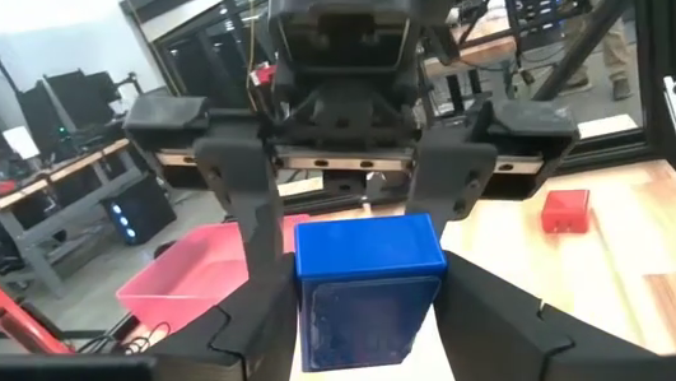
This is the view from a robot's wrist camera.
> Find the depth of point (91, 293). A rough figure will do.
Depth: 120 in.
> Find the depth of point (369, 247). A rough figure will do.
Depth: 4 in.
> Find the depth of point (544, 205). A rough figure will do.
Depth: 21 in.
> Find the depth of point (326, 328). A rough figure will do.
Depth: 4 in.
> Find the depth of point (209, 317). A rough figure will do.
Depth: 3 in.
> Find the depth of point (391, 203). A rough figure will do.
Depth: 27 in.
